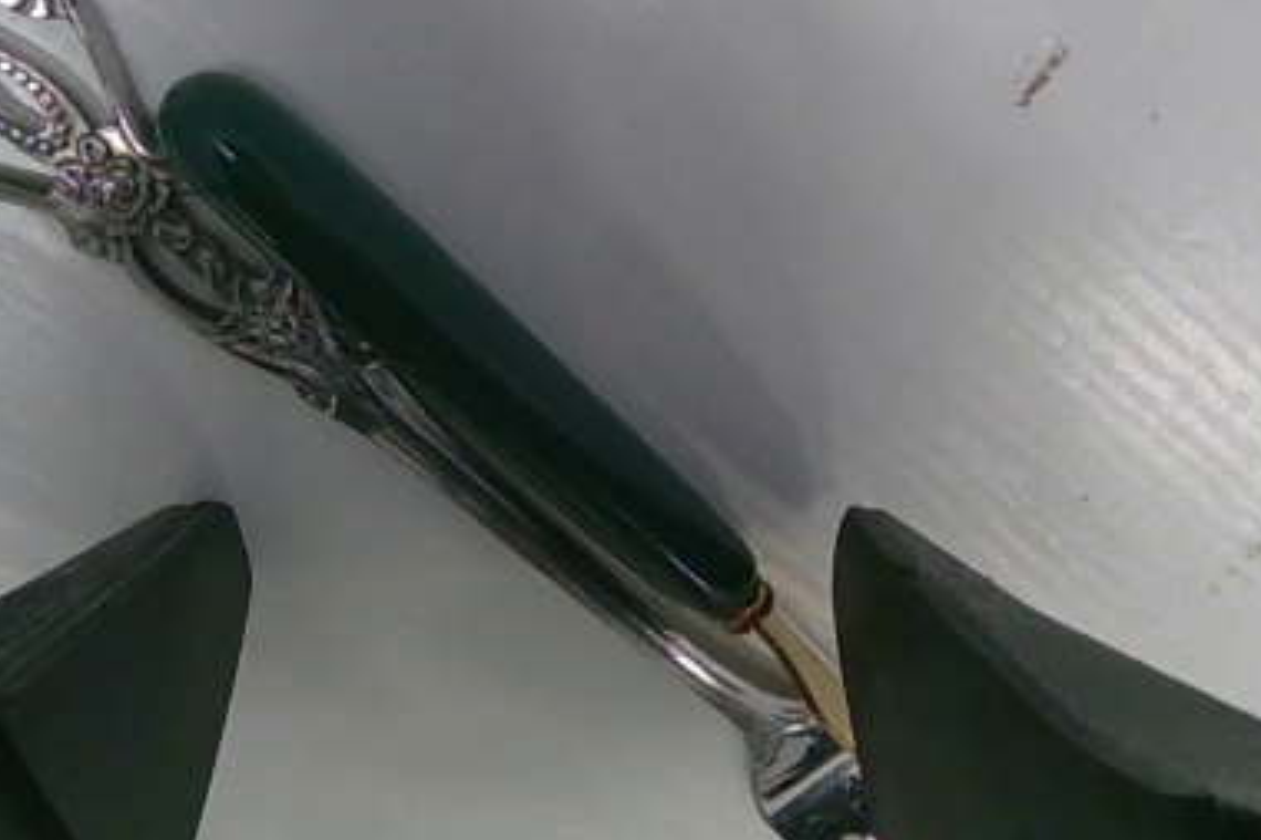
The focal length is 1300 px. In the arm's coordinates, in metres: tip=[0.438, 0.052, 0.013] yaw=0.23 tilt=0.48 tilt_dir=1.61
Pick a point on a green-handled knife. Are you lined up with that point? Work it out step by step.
Green-handled knife: pixel (230, 210)
Going straight down, the gripper lands at: (532, 522)
Offset right in the image ≈ -0.029 m
Offset up in the image ≈ 0.040 m
Image right, in the arm's axes = (cos(yaw), sin(yaw)) = (cos(0.23), sin(0.23)) = (0.974, 0.228)
Image up, in the arm's axes = (-sin(yaw), cos(yaw)) = (-0.228, 0.974)
Move = offset right × image right + offset up × image up = -0.029 × (0.974, 0.228) + 0.040 × (-0.228, 0.974) = (-0.037, 0.032) m
Goal = tip + move = (0.438, 0.052) + (-0.037, 0.032) = (0.401, 0.084) m
Distance to move = √((-0.037)² + 0.032²) = 0.049 m
Lined up (within 0.02 m)? 0.049 ≥ 0.02, so no
